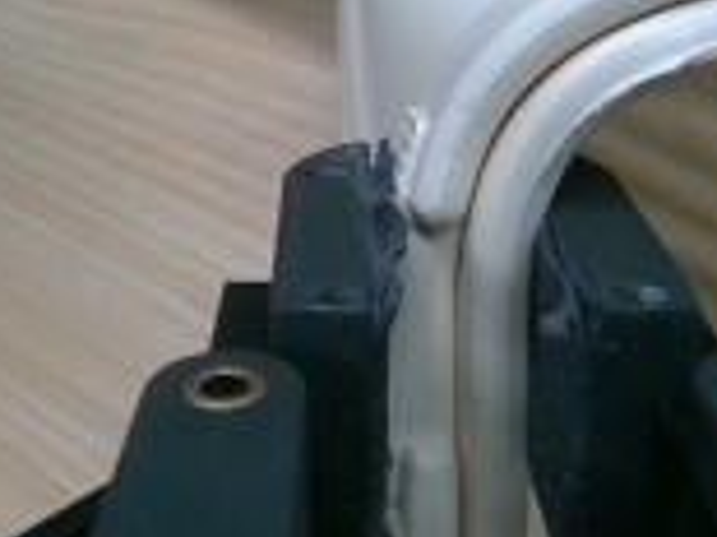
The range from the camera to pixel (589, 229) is 3.5 inches.
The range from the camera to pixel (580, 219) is 3.6 inches.
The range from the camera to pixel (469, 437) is 3.7 inches.
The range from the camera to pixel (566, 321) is 3.3 inches.
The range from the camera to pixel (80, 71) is 10.0 inches.
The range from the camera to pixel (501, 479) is 3.7 inches.
